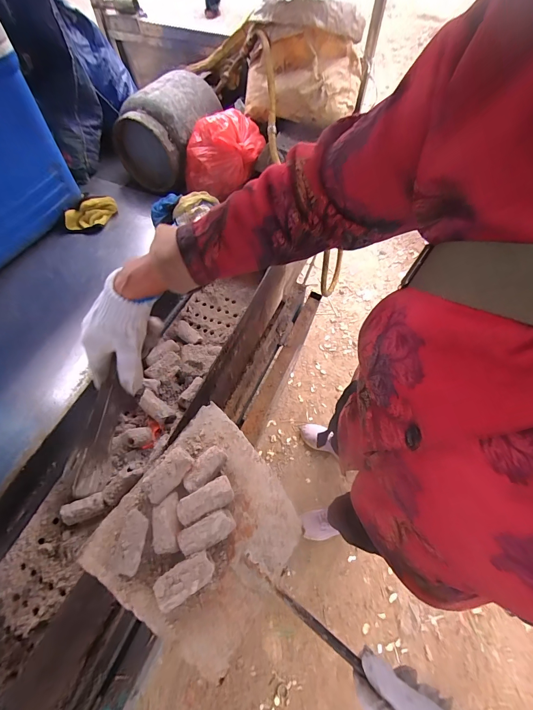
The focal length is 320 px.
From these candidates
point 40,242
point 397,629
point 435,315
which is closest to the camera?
point 435,315

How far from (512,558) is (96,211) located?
100.4 centimetres

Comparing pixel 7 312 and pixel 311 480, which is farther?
pixel 311 480

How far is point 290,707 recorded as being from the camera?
0.914 meters

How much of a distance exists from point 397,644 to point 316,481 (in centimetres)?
51.6

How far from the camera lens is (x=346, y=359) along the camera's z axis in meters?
1.504

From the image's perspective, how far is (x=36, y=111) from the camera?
703mm

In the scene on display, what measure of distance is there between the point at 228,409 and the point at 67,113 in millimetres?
863

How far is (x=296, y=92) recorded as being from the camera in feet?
2.727

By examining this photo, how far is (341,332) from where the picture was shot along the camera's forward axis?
1573 millimetres

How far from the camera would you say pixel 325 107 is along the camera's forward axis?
832 mm

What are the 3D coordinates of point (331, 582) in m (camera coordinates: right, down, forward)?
(0.215, 0.752, 1.059)

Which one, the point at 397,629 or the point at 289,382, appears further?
the point at 289,382

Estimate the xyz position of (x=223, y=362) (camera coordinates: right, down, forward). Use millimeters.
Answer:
(-86, 16, 641)

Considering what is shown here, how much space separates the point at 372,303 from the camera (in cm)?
165.6

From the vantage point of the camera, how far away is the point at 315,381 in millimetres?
1449

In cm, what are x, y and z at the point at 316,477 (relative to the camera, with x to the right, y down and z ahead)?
(19.5, 47.8, 124.6)

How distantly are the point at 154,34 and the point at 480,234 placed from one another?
1.420m

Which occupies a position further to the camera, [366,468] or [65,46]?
[65,46]

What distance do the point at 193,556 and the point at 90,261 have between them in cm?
71.0

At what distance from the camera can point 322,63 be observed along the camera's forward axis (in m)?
0.803

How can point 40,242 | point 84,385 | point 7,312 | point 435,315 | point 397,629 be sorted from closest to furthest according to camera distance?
1. point 435,315
2. point 84,385
3. point 7,312
4. point 40,242
5. point 397,629

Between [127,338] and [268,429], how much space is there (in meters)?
1.043
